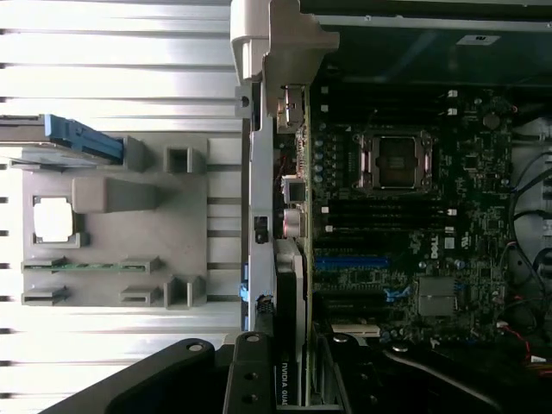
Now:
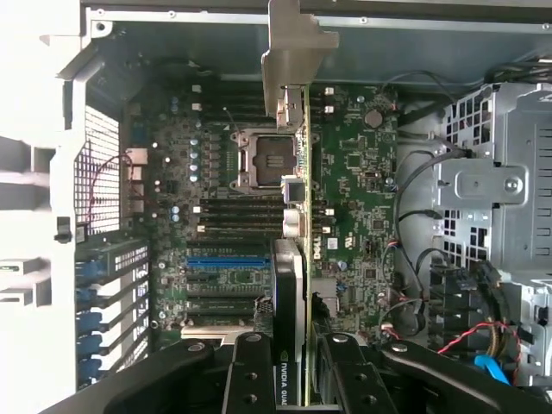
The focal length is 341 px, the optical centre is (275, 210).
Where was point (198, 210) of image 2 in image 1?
[327, 210]
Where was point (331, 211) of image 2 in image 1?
[454, 211]
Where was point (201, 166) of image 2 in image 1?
[324, 167]
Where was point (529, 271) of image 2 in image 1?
out of view
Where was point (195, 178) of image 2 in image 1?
[320, 179]
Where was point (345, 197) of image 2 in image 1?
[462, 197]
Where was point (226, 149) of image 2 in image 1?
[348, 150]
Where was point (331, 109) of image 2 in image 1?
[455, 111]
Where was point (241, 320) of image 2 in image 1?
[362, 319]
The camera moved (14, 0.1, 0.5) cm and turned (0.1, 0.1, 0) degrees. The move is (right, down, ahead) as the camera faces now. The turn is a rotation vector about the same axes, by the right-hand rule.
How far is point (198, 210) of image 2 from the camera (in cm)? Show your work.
Match in image 1: (327, 210)
Lens distortion: small
Without the rotation = (327, 210) rotated by (-0.1, -0.1, 0) degrees = (326, 211)
Shift in x = 326 - 198 = 128 px
Pixels from centre = 326 - 275 = 51 px
Depth = (focal length * move right - pixels from centre * move ahead) / shift = (341 * 14 - 51 * 0.5) / 128 = (4774 - 25.5) / 128 = 4748.5 / 128 = 37.1 cm
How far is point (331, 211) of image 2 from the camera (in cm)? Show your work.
Match in image 1: (454, 211)
Lens distortion: small
Without the rotation = (454, 211) rotated by (-0.1, -0.1, 0) degrees = (453, 212)
Shift in x = 453 - 331 = 122 px
Pixels from centre = 453 - 275 = 178 px
Depth = (focal length * move right - pixels from centre * move ahead) / shift = (341 * 14 - 178 * 0.5) / 122 = (4774 - 89) / 122 = 4685 / 122 = 38.4 cm
